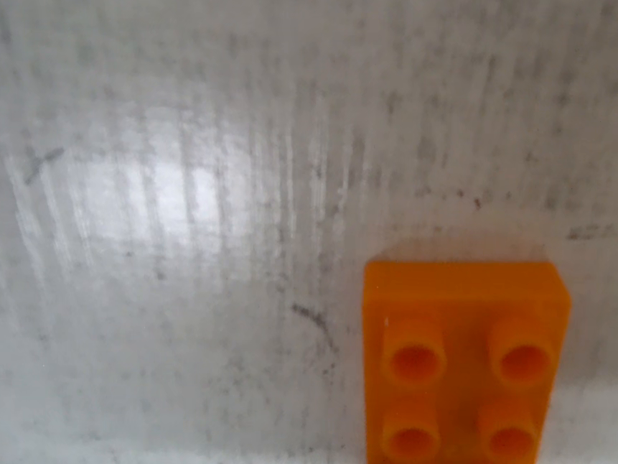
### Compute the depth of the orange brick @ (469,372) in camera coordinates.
7.5 centimetres

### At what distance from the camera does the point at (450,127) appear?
7.2 centimetres

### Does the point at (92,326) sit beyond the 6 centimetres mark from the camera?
Yes

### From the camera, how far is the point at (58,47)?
7.4 centimetres

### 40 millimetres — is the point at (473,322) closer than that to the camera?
No

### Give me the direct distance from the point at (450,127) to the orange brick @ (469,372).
3.7 centimetres

